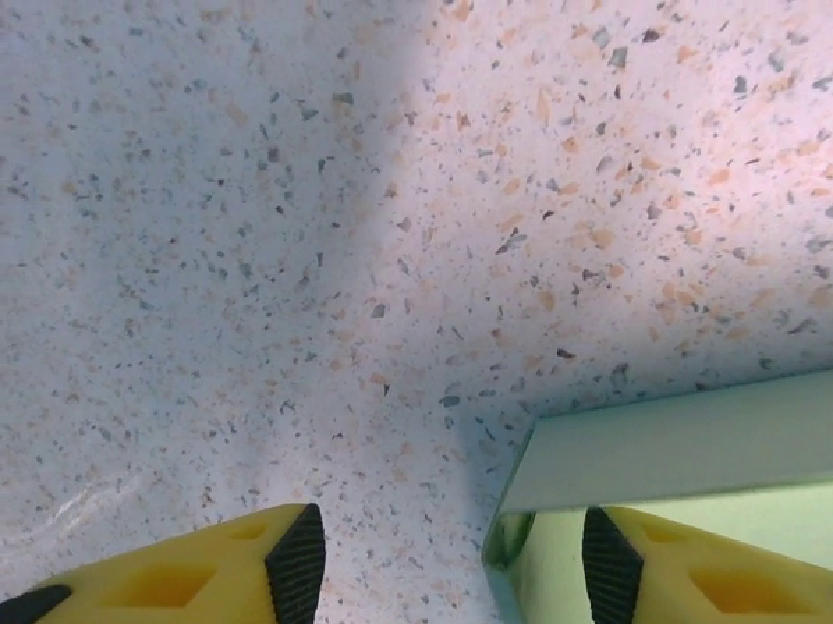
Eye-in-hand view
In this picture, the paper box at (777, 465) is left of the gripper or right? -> right
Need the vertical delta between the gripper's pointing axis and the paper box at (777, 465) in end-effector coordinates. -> up 21 millimetres
